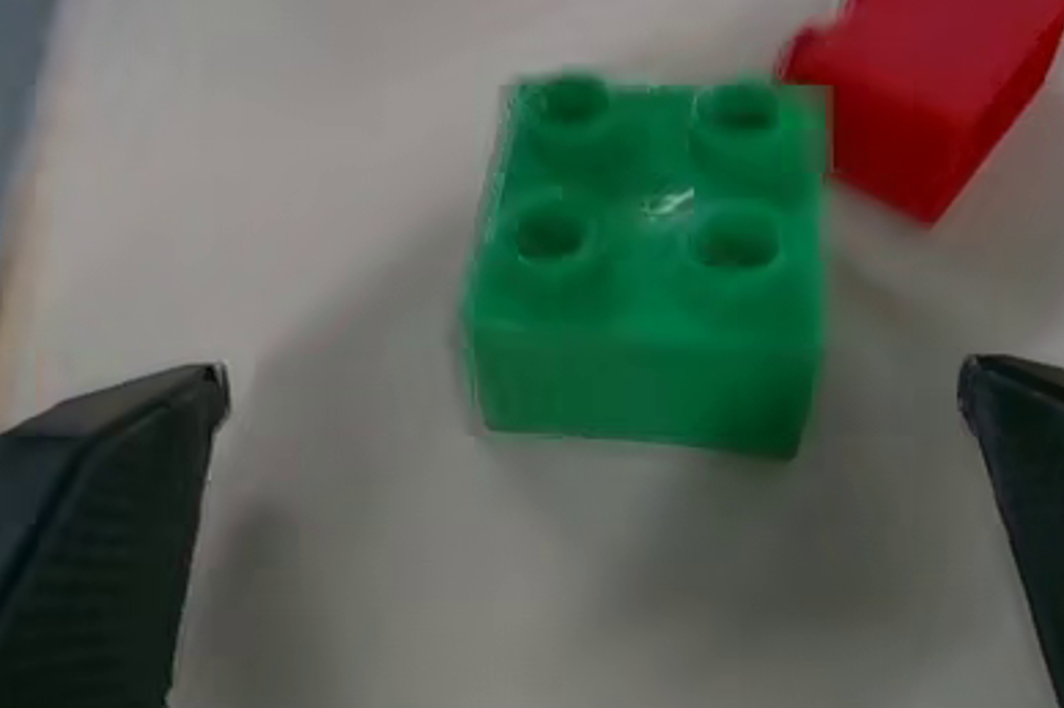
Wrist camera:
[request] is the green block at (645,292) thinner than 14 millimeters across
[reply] Nope.
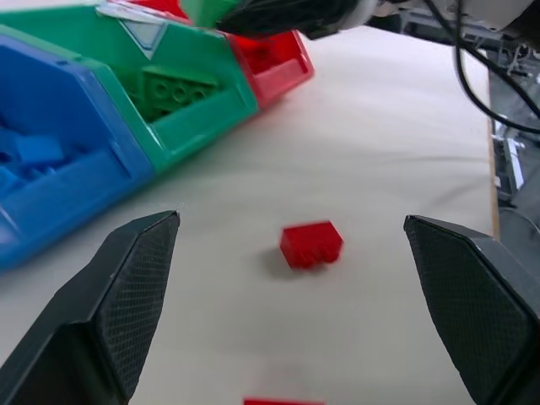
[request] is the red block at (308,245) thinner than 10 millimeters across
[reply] Nope.
